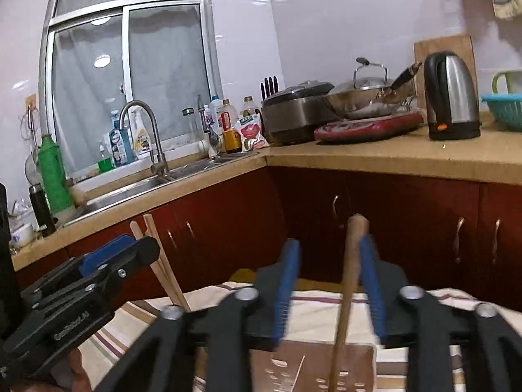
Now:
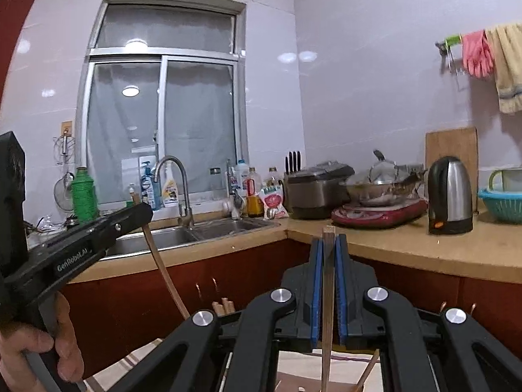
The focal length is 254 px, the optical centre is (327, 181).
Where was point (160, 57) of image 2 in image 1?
[121, 9]
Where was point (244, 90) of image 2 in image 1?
[212, 27]
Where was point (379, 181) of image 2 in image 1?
[365, 87]
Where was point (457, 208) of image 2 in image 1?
[461, 109]
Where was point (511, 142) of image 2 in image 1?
[510, 49]
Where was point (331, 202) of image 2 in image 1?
[314, 122]
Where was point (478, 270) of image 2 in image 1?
[502, 172]
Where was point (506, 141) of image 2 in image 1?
[505, 49]
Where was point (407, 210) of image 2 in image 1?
[401, 119]
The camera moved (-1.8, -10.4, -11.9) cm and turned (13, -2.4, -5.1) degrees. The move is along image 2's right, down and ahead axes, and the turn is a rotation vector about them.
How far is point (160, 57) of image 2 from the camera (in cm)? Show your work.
Match in image 1: (121, 9)
Lens distortion: too large to triangulate
Depth by eye ≈ 121.6 cm
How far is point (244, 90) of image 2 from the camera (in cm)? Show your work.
Match in image 1: (212, 27)
Lens distortion: too large to triangulate
Depth by eye ≈ 153.9 cm
